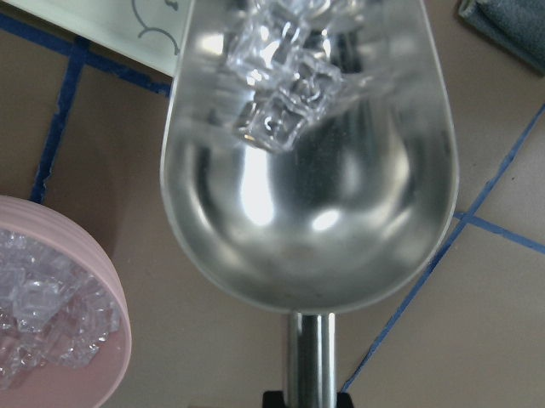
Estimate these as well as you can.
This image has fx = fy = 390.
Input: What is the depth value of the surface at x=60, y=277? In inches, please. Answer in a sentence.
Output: Its depth is about 11.1 inches.
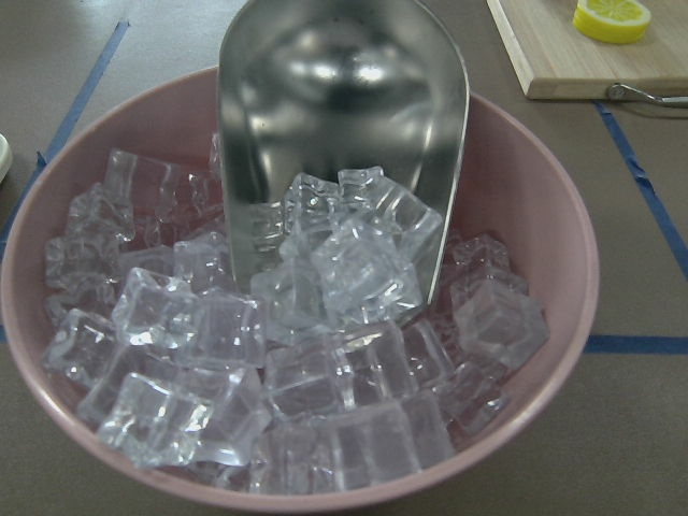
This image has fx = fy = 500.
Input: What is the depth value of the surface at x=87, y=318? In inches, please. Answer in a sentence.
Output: Its depth is about 6.5 inches.
